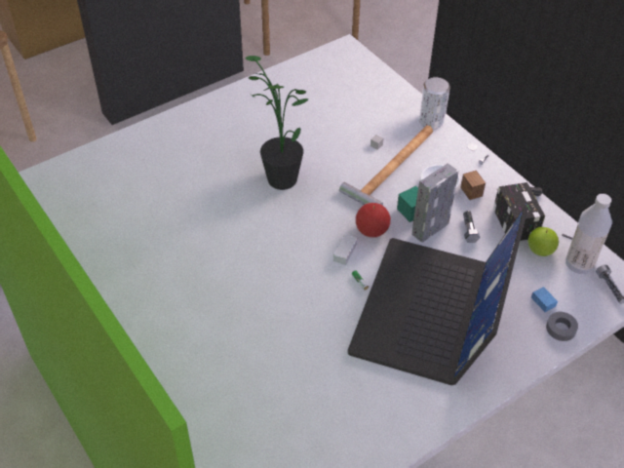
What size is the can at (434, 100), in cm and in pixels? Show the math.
Real size ~ 12.4 cm
Endpoints: (430, 126), (438, 78)
Apparent size = sqrt((438 - 430)**2 + (126 - 78)**2) = 49 px
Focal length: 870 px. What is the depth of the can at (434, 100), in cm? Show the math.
Depth = focal length * real size / apparent size = 870 * 12.4 / 49 = 220.2 cm
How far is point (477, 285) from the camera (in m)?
1.894
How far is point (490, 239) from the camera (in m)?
1.999
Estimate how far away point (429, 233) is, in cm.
198.5
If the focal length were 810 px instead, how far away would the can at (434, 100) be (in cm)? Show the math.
Depth = focal length * real size / apparent size = 810 * 12.4 / 49 = 205.0 cm
